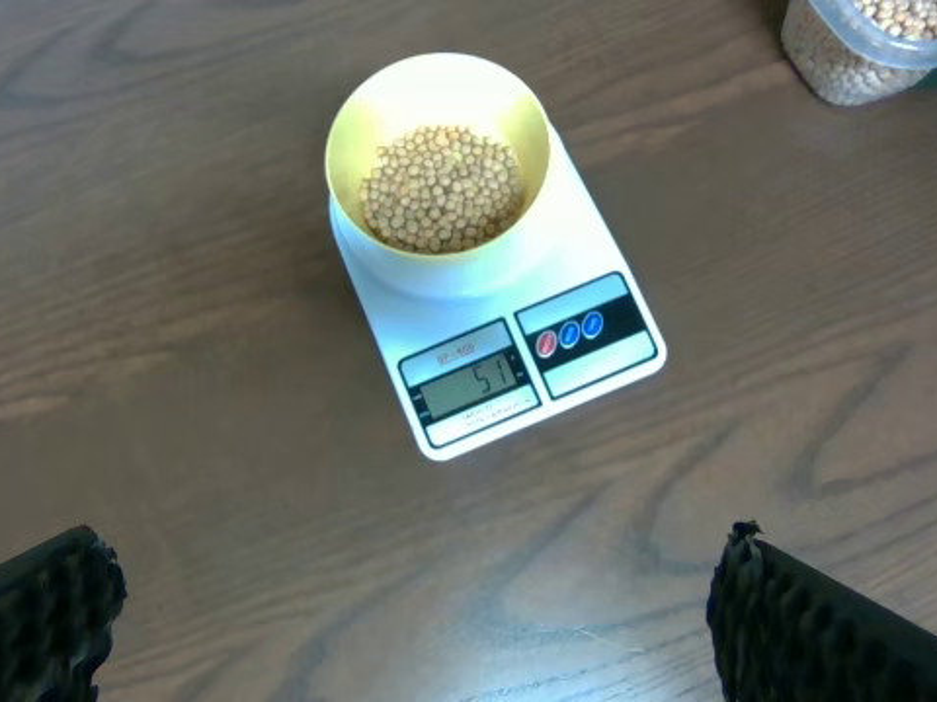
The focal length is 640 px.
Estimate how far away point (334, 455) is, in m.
0.376
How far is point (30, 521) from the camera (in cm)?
38.2
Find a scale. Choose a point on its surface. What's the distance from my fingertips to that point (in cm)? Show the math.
Where the fingertips would meet: at (414, 575), depth ≈ 9.5 cm
Scale: at (508, 350), depth ≈ 36.3 cm
Ahead = object depth - fingertip depth = 36.3 - 9.5 = 26.8 cm
Right of the fingertips ≈ 5.1 cm
Down from the fingertips ≈ -3.5 cm
Distance = √(ahead² + right² + down²) = √(26.8² + 5.1² + (-3.5)²) = 27.5 cm
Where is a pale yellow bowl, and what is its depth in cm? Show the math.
Position in the image: (440, 88)
Opposite edges: (342, 107), (532, 202)
Span in the image = √((532 - 342)² + (202 - 107)²) = 212 px
Actual span ≈ 11.7 cm
Distance = focal length · actual span / span in the image = 640 · 11.7 / 212 = 35.3 cm
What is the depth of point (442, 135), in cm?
37.3
